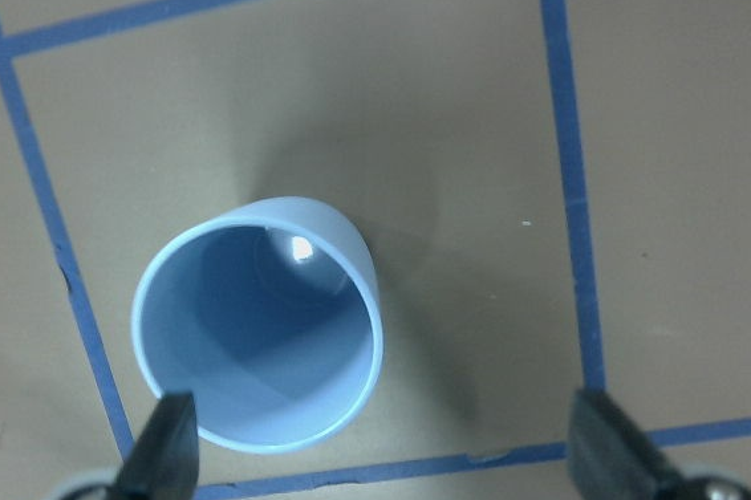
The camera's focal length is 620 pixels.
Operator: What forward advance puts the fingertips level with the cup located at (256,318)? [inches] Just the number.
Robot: 4.5
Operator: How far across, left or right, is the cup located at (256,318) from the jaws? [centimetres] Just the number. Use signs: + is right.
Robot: -5.0
